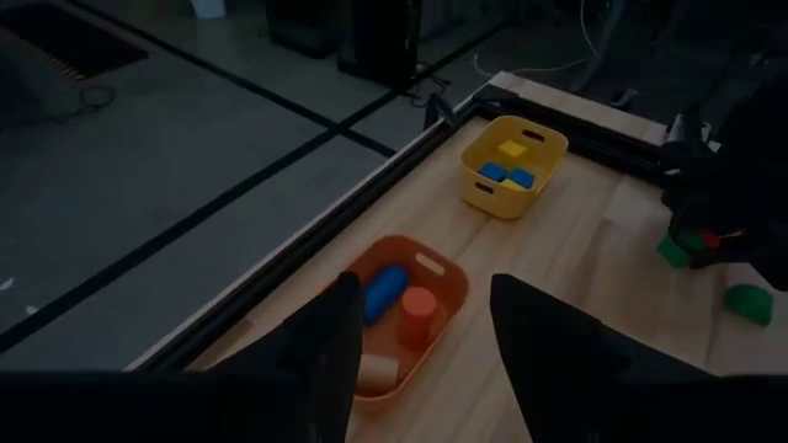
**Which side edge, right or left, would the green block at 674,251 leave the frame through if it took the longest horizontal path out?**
Left

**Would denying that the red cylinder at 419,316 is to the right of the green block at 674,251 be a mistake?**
No

